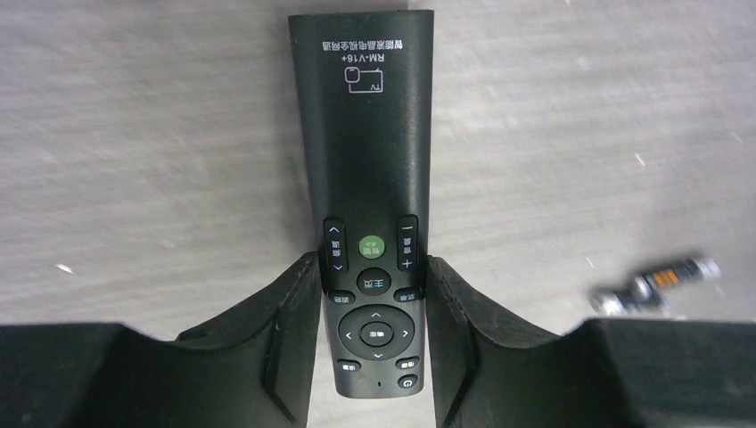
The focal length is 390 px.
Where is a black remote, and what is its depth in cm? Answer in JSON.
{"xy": [363, 53], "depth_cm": 10.2}
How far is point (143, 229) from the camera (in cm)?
13.4
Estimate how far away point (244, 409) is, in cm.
6.5
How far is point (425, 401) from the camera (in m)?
0.22
